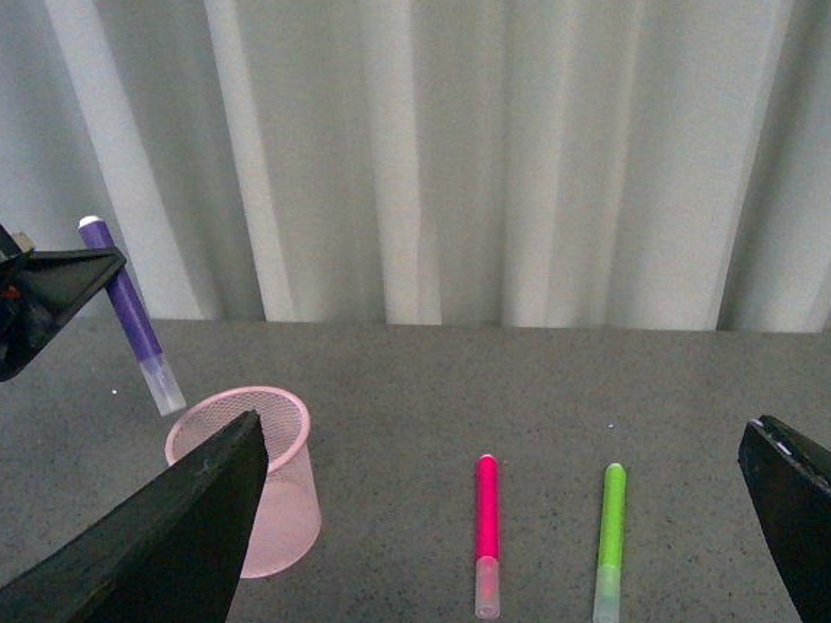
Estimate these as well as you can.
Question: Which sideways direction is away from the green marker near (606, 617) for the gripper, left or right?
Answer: left

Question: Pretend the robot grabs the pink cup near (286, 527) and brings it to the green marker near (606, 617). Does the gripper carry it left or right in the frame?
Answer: right

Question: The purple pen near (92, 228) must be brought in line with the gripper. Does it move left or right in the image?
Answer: right

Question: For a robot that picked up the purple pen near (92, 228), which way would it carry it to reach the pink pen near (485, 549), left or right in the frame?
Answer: right

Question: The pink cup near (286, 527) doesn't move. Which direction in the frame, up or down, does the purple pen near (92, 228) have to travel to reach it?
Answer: down

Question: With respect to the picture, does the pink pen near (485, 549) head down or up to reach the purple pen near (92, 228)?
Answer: up

